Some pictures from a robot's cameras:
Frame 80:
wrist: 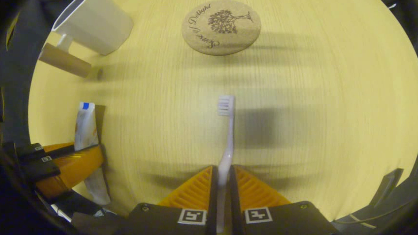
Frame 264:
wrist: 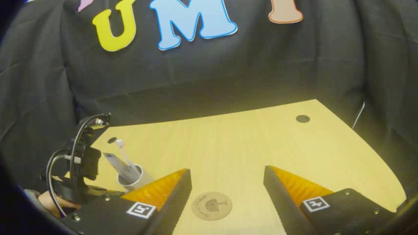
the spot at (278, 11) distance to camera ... 0.411 m
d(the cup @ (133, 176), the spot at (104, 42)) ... 0.775 m
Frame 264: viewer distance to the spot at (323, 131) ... 0.396 m
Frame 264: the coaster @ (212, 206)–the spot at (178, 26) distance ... 0.688 m
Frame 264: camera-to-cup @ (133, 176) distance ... 0.295 m
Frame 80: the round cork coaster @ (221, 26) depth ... 0.136 m
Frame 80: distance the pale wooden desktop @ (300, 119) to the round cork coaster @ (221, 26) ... 0.131 m
